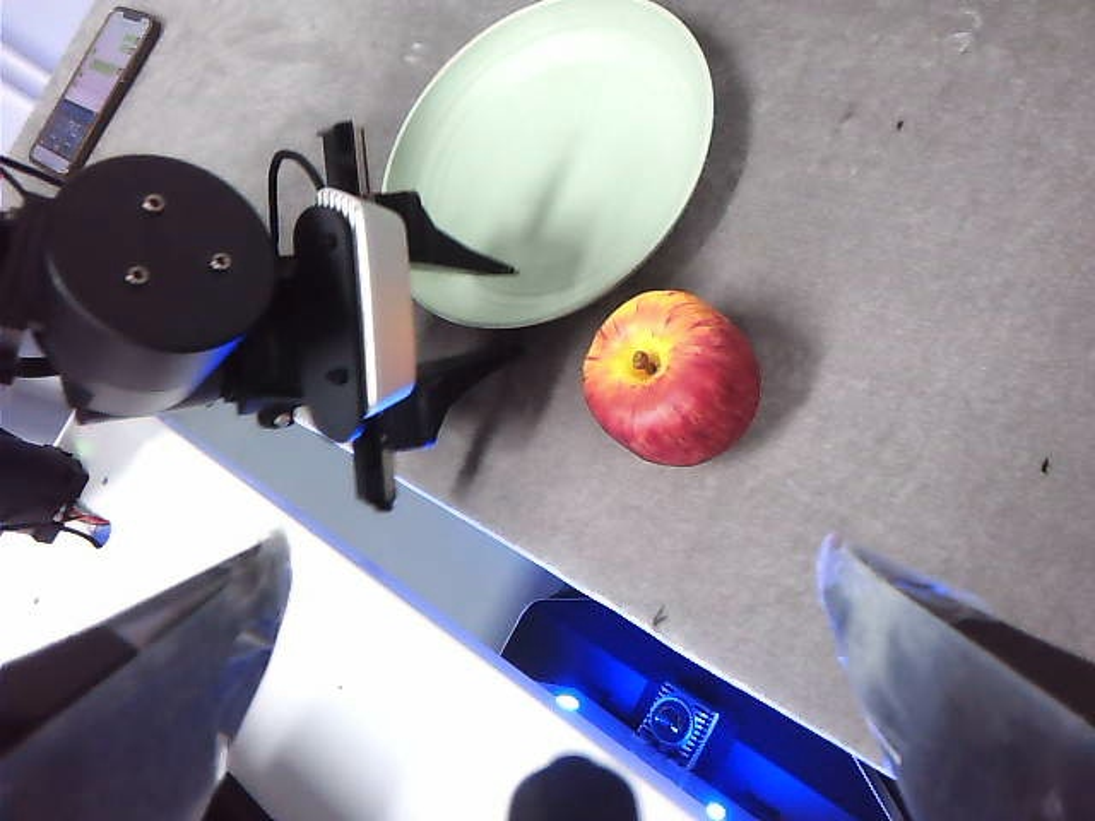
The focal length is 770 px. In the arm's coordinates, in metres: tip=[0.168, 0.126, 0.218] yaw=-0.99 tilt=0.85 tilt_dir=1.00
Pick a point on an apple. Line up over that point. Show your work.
Apple: at (671, 375)
Where the gripper would land: (769, 653)
Offset right in the image: about -0.017 m
Offset up in the image: about 0.097 m
Image right, in the arm's axes = (cos(yaw), sin(yaw)) = (cos(-0.99), sin(-0.99)) = (0.549, -0.836)
Image up, in the arm's axes = (-sin(yaw), cos(yaw)) = (0.836, 0.549)
Move = offset right * image right + offset up * image up = -0.017 * (0.549, -0.836) + 0.097 * (0.836, 0.549) = (0.072, 0.067) m
Target = tip + move = (0.168, 0.126) + (0.072, 0.067) = (0.240, 0.193) m
Distance to move = sqrt(0.072^2 + 0.067^2) = 0.098 m
Lined up before the move (within 0.02 m)? 0.098 >= 0.02, so no
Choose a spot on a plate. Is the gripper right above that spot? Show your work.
Plate: at (553, 146)
Where the gripper would land: (769, 653)
Offset right in the image: about -0.095 m
Offset up in the image: about 0.279 m
Image right, in the arm's axes = (cos(yaw), sin(yaw)) = (cos(-0.99), sin(-0.99)) = (0.549, -0.836)
Image up, in the arm's axes = (-sin(yaw), cos(yaw)) = (0.836, 0.549)
Move = offset right * image right + offset up * image up = -0.095 * (0.549, -0.836) + 0.279 * (0.836, 0.549) = (0.181, 0.233) m
Target = tip + move = (0.168, 0.126) + (0.181, 0.233) = (0.349, 0.359) m
Distance to move = sqrt(0.181^2 + 0.233^2) = 0.295 m
Lined up (within 0.02 m)? 0.295 >= 0.02, so no
